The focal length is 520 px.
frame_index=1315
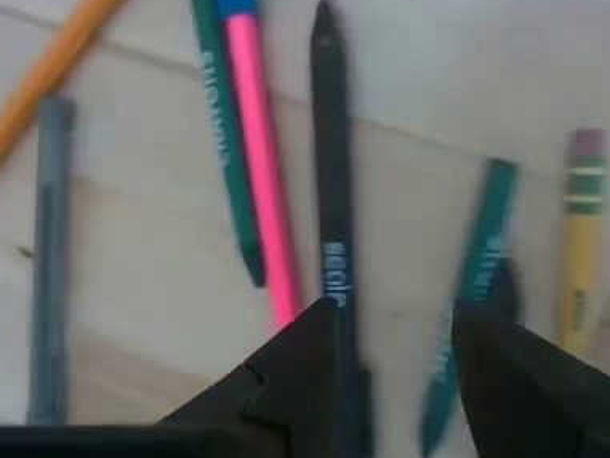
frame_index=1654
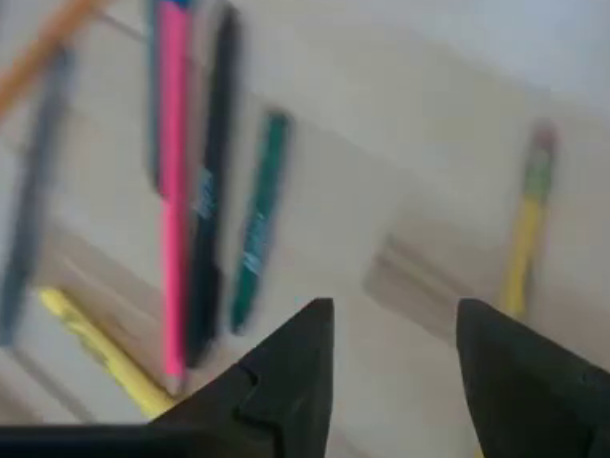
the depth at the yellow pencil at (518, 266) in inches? 6.5
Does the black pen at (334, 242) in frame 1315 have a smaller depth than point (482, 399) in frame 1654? no
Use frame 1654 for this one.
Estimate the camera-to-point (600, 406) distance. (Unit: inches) 2.4
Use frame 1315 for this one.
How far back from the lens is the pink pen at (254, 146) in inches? 5.8
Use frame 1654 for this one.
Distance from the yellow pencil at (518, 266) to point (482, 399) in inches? 3.4
